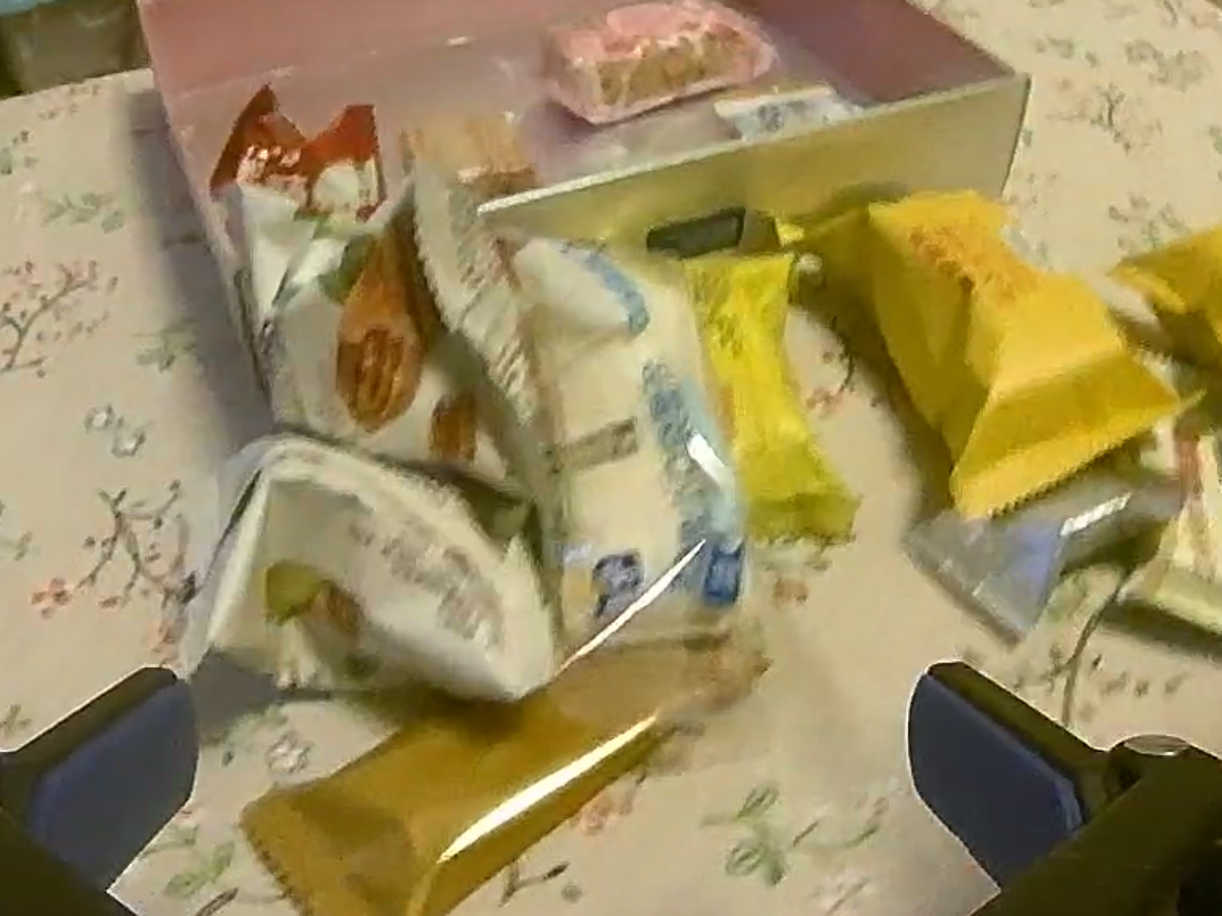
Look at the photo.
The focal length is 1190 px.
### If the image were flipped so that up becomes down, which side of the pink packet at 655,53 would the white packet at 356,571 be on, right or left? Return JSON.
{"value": "left"}

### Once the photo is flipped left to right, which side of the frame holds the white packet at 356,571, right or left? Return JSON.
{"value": "right"}

